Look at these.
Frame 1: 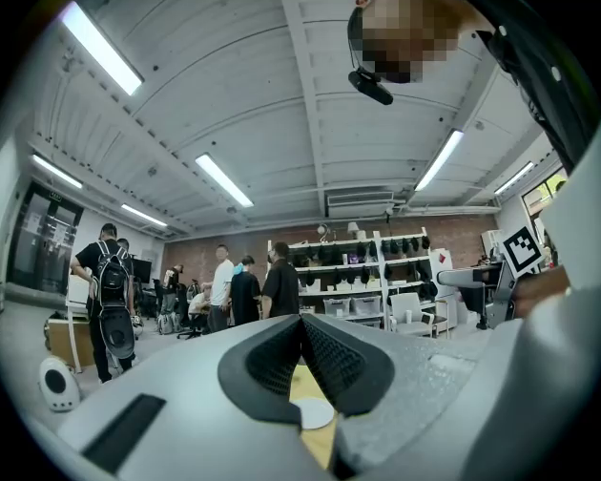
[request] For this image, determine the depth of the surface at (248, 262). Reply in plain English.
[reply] Somewhere near 192 centimetres.
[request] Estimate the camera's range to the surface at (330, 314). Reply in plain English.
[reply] Estimated at 217 centimetres.
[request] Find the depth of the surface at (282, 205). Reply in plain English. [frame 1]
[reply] The depth is 329 centimetres.
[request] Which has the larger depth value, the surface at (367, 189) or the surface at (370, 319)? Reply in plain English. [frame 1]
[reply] The surface at (367, 189) is deeper.
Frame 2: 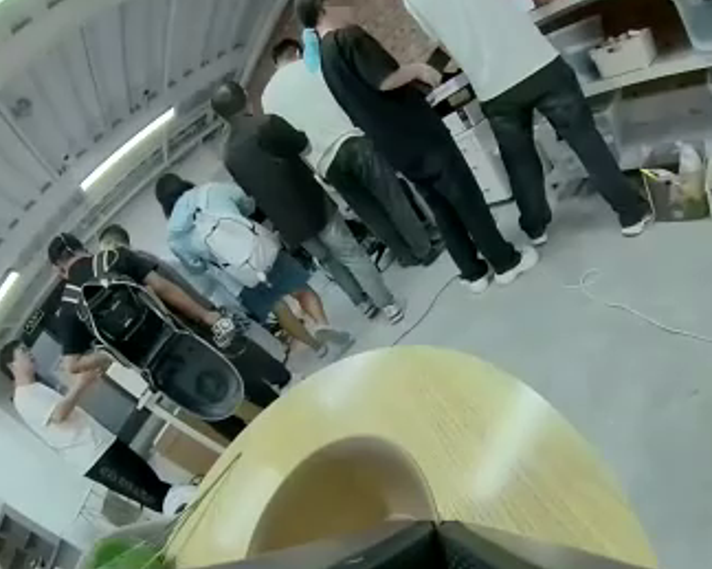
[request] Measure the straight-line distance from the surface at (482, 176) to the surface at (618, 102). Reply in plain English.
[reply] Straight line: 106 centimetres.
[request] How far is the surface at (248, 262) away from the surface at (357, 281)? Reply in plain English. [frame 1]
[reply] roughly 175 centimetres
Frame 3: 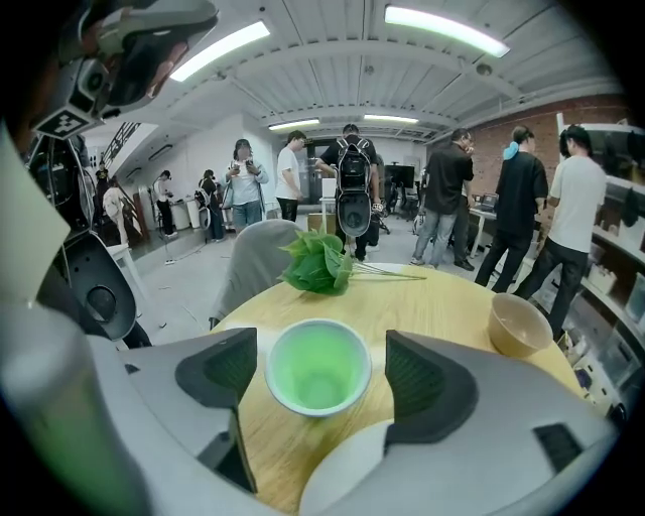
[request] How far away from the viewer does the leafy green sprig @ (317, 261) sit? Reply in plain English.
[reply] Roughly 27 centimetres.
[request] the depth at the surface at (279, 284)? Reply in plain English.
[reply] Somewhere near 32 centimetres.
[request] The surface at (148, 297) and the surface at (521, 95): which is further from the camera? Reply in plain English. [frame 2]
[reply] The surface at (148, 297) is further.
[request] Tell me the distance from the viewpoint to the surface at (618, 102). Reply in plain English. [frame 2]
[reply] 141 centimetres or so.
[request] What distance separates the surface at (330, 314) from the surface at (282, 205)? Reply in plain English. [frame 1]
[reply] I get 247 centimetres.
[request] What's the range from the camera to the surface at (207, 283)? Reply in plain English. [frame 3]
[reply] Approximately 175 centimetres.
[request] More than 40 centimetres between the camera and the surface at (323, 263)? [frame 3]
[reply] no
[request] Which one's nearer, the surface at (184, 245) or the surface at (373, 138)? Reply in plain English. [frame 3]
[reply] The surface at (184, 245), by the look of it.
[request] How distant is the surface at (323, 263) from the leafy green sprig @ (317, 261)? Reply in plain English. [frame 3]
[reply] About 1 centimetre apart.
